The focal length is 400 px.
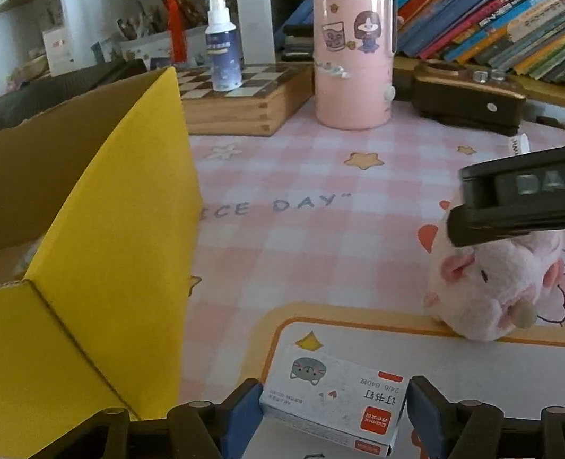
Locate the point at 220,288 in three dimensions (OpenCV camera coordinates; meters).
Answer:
(-0.039, 0.036, 0.241)

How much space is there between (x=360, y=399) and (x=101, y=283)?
0.10 m

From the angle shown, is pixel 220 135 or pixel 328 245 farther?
pixel 220 135

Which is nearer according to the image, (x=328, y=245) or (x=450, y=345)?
(x=450, y=345)

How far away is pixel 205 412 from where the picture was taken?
0.10m

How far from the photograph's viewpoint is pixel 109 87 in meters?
0.25

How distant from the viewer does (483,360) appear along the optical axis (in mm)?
176

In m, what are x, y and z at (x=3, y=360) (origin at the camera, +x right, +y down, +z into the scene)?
(-0.093, 0.037, 0.101)

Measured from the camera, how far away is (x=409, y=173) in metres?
0.33

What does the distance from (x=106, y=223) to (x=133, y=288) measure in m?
0.03

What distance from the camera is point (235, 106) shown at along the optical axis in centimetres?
40.4

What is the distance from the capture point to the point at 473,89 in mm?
377

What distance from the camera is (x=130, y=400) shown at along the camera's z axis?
125 millimetres

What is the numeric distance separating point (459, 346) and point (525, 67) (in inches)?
19.05

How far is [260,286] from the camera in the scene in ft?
0.78

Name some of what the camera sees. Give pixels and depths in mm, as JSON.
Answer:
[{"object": "spray bottle", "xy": [222, 41], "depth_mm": 382}, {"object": "chessboard box", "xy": [241, 100], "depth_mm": 398}, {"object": "small white staple box", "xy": [336, 397], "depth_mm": 126}, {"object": "open yellow cardboard box", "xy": [71, 322], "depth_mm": 100}, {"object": "plush toy", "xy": [490, 291], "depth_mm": 161}, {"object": "dark wooden case", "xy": [469, 100], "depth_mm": 385}]

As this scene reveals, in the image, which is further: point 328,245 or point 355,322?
point 328,245

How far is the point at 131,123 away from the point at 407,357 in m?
0.18
